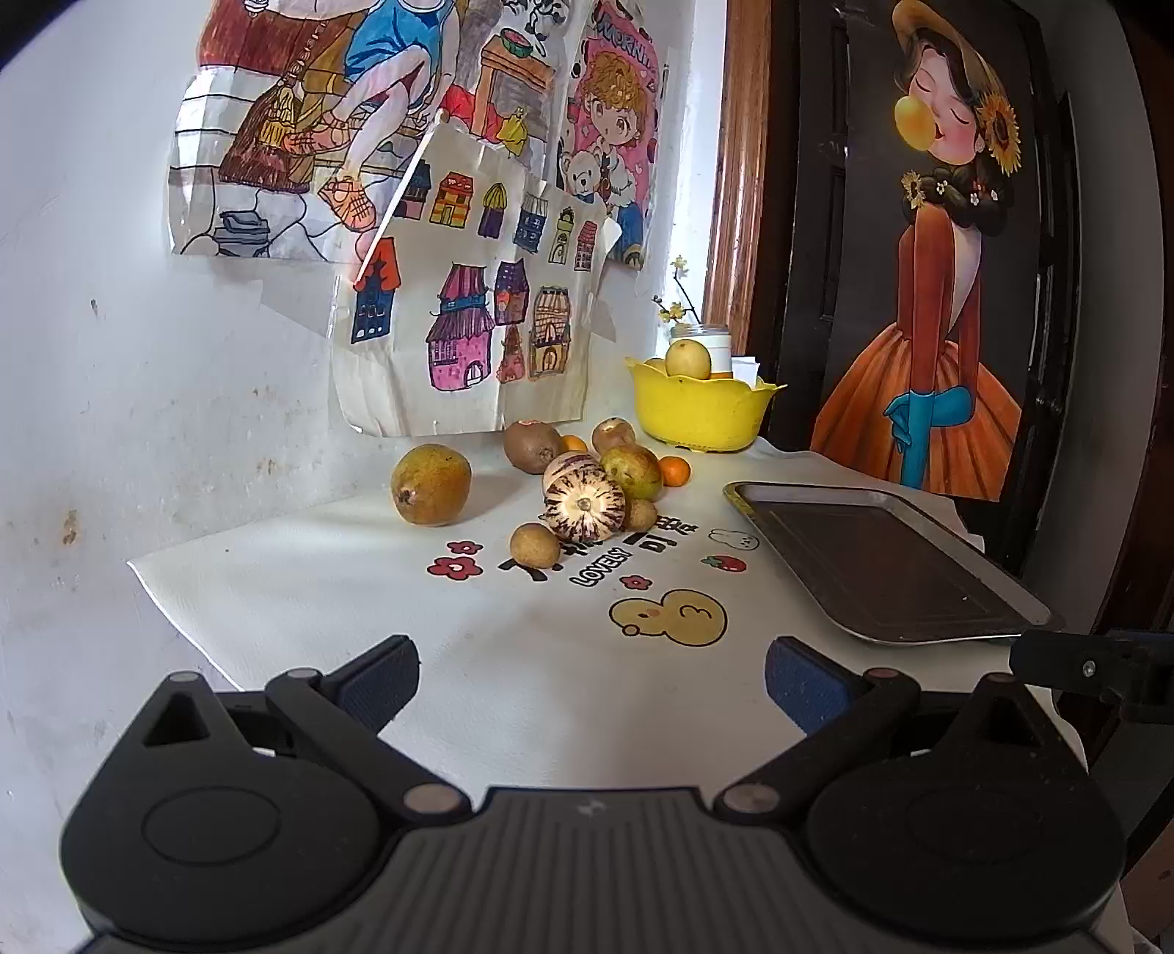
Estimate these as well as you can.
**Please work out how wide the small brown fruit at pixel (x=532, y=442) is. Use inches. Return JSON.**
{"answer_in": 2.1}

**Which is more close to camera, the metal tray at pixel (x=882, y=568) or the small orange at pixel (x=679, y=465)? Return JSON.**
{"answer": "metal tray"}

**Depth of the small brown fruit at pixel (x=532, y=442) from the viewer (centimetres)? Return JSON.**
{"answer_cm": 49.1}

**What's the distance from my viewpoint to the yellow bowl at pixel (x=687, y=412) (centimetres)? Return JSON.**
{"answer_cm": 64.7}

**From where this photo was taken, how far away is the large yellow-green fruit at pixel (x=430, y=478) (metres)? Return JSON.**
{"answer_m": 0.328}

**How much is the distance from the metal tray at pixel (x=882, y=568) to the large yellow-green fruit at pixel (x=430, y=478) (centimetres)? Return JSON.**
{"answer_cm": 33.3}

